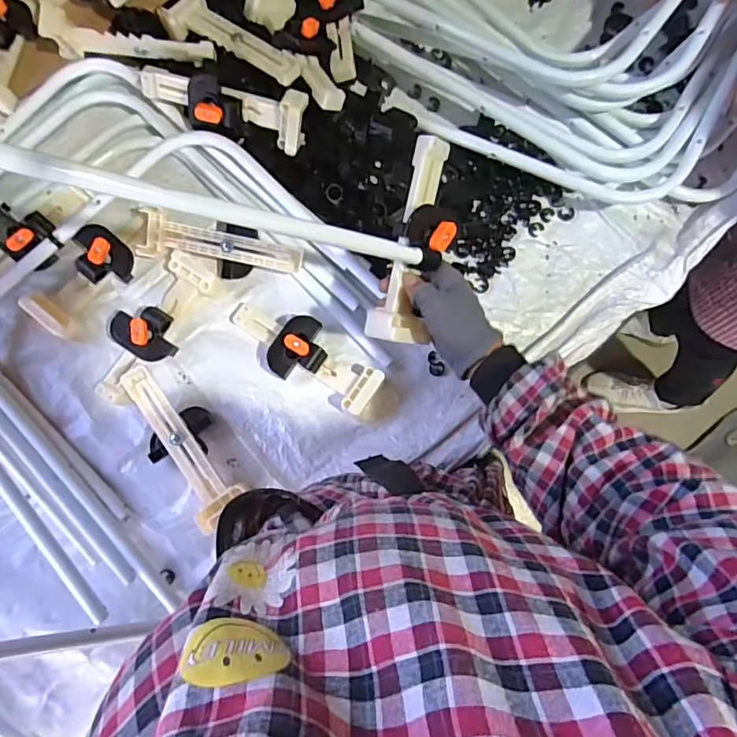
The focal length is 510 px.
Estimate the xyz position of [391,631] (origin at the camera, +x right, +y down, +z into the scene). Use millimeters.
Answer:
(8, 94, 185)

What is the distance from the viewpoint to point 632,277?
651 mm

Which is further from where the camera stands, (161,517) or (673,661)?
(161,517)

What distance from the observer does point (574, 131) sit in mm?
675

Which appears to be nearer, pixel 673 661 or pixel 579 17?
pixel 673 661

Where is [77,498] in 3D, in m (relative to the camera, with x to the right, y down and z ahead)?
(-0.332, 0.149, 0.587)

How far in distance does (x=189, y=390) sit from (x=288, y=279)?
7.33 inches

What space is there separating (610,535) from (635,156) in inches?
19.93

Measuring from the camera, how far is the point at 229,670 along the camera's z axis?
16.8 cm

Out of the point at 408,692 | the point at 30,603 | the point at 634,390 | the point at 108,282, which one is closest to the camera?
the point at 408,692

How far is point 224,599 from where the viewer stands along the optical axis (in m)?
0.209

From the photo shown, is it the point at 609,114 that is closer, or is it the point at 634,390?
the point at 609,114

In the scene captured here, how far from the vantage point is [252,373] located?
63.3 centimetres

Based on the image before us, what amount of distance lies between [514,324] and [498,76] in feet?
1.150

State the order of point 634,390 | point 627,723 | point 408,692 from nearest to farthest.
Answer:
point 627,723
point 408,692
point 634,390

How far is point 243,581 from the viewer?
0.742 feet

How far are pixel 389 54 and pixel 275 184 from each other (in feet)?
0.798

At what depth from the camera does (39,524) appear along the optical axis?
0.570m

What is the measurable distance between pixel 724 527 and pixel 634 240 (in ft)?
1.609

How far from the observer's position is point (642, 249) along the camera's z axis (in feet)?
2.183

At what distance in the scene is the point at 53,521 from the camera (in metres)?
0.579

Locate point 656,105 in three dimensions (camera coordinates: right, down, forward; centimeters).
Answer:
(39.3, -35.9, 70.1)

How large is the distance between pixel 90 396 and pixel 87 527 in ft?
0.500
